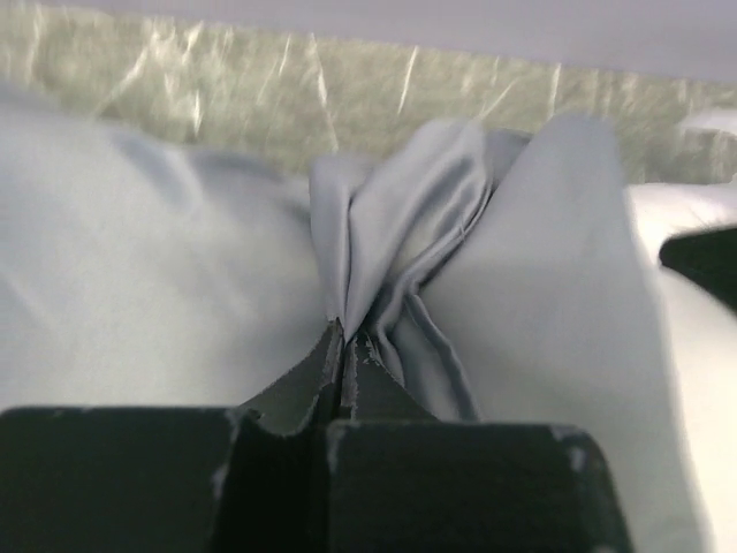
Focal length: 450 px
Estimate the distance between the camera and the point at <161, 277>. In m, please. Approximately 0.248 metres
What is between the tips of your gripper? A bunched fold of grey fabric
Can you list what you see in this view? I can see smooth grey fabric, my dark gripper fingers, a streaked greenish surface, something white at the right and a dark pointed shape at the right edge.
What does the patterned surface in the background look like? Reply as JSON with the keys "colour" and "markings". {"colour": "grey-green", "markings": "pale streaks"}
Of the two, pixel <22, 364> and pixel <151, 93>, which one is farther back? Pixel <151, 93>
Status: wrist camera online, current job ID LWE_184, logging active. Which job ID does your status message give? LWE_184
